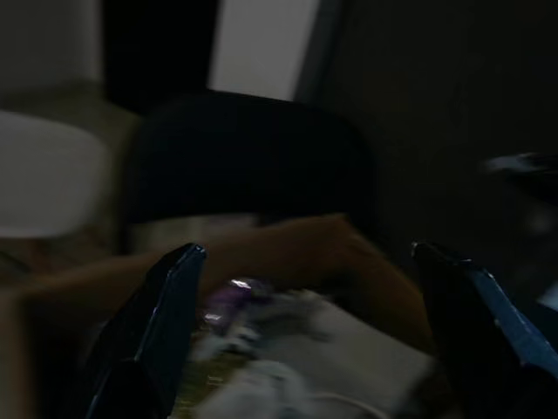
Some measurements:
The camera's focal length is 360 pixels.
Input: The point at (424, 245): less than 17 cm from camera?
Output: yes
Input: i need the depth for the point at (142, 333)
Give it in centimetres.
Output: 7 cm
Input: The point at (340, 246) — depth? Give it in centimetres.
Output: 57 cm
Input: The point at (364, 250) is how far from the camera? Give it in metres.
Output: 0.54 m
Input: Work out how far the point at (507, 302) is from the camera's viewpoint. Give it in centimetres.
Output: 7 cm
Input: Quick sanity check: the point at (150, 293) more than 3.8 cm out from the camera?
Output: yes
